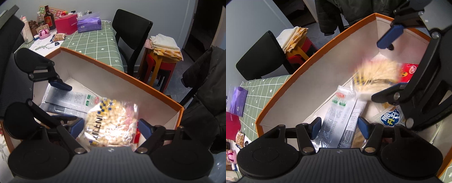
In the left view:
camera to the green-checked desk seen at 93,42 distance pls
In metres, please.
0.46 metres
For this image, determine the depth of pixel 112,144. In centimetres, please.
11 centimetres
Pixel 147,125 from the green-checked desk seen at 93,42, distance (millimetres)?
471 millimetres
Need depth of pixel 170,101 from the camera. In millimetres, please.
131 millimetres
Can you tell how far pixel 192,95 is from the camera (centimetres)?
49 centimetres
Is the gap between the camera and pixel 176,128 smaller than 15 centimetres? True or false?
true
